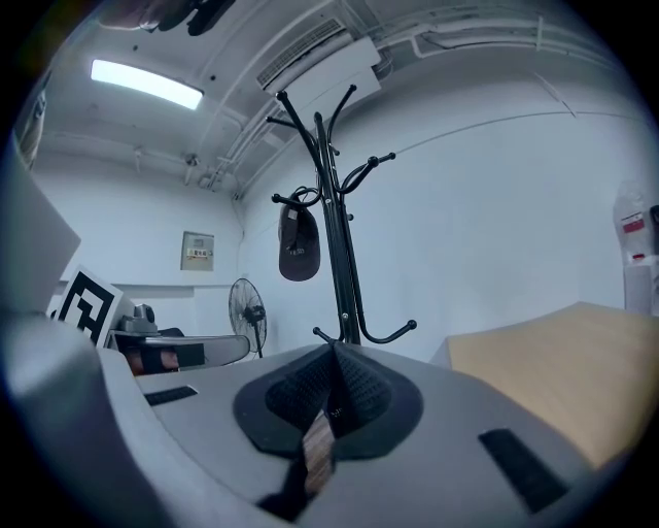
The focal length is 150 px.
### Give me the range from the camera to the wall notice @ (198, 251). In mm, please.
The wall notice @ (198, 251) sits about 1730 mm away.

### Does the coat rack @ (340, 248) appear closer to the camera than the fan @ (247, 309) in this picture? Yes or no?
yes

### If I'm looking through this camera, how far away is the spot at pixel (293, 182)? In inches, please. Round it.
Somewhere near 66 in.

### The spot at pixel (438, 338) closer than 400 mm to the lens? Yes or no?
no

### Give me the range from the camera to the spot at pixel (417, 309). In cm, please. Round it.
99 cm or so.

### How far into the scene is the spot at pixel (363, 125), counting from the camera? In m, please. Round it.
Close to 1.27 m.

